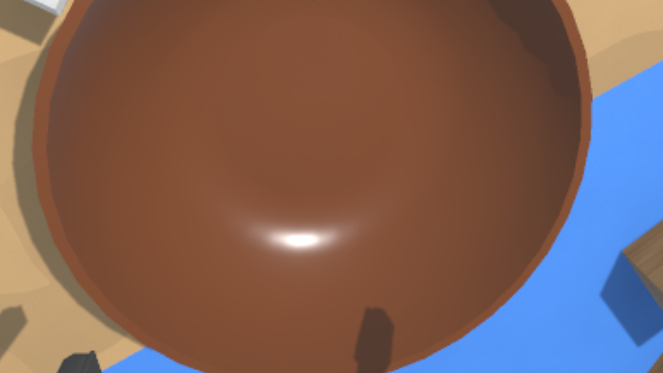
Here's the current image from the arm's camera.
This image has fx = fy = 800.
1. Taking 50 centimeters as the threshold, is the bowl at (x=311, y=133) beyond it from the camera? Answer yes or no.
No
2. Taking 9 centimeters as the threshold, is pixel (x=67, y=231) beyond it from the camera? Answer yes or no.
Yes
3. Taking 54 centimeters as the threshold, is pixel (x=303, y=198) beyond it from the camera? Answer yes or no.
No
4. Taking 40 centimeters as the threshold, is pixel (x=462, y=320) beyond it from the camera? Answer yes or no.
No
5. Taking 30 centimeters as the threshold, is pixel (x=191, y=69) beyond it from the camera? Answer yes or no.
No
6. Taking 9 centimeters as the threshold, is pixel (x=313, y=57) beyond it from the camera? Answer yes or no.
Yes
